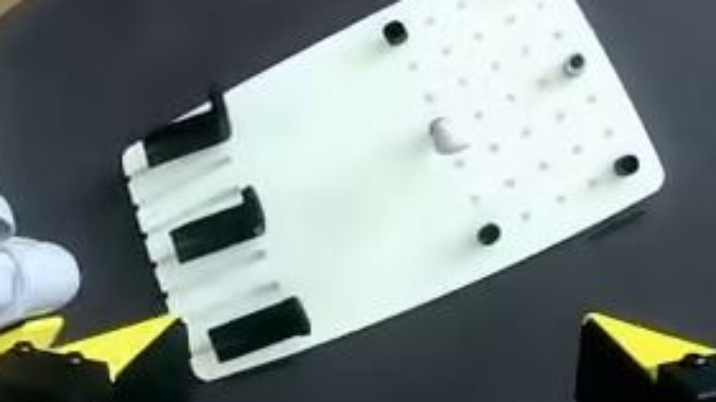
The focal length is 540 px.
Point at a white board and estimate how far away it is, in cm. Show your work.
Location: (373, 212)
Endpoints: (321, 40), (442, 296)
Apparent size = sqrt((442 - 321)^2 + (296 - 40)^2) = 283 px
True size: about 16.1 cm
Depth = focal length * true size / apparent size = 540 * 16.1 / 283 = 30.7 cm
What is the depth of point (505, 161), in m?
0.282
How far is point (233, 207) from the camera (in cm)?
28.4
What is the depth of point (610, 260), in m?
0.269
